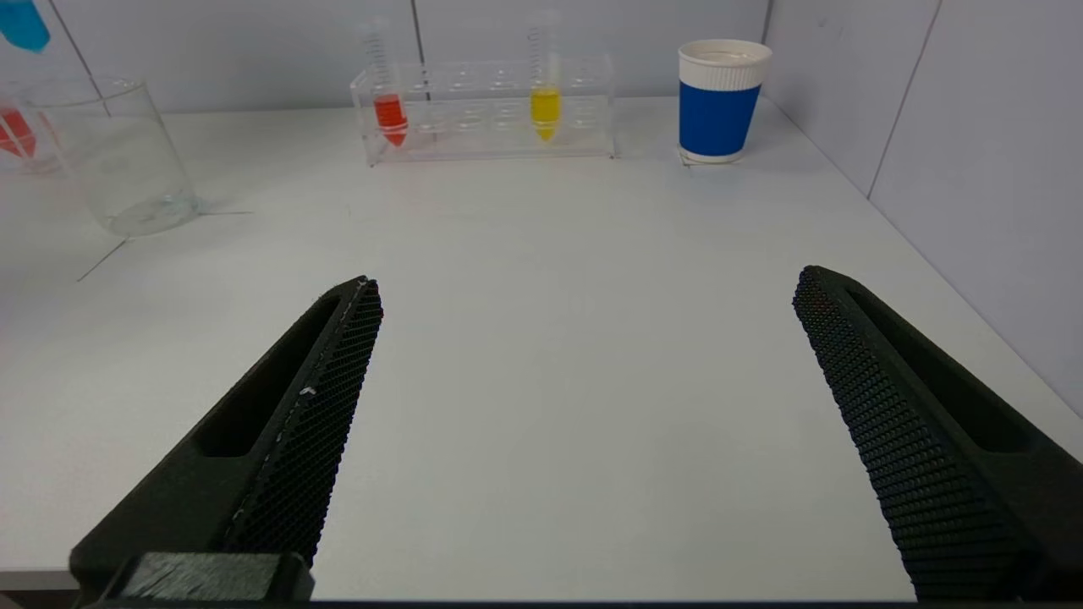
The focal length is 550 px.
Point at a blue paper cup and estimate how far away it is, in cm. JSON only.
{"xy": [723, 64], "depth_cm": 44.0}
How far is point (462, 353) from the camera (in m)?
0.32
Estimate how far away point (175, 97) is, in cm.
66.7
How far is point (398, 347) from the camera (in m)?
0.32
